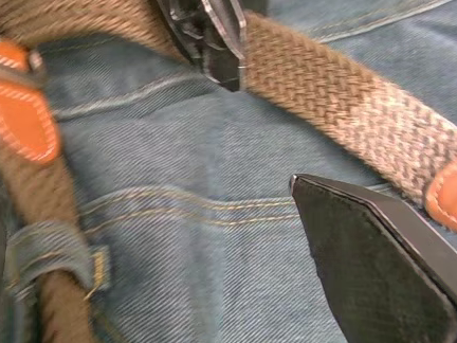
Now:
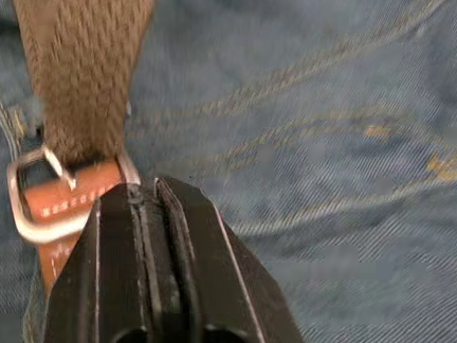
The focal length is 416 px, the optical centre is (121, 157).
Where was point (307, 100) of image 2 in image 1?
out of view
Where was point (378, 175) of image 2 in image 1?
hidden
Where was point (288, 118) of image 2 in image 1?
hidden
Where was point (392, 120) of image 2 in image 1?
hidden
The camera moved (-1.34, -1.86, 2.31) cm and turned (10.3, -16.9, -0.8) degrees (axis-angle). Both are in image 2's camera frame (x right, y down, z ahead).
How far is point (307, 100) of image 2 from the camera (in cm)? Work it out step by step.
Same point in image 1: out of view, so can't triangulate
Estimated depth ≈ 15.4 cm
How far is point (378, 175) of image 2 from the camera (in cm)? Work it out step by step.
Same point in image 1: hidden, so can't triangulate
Estimated depth ≈ 13.7 cm
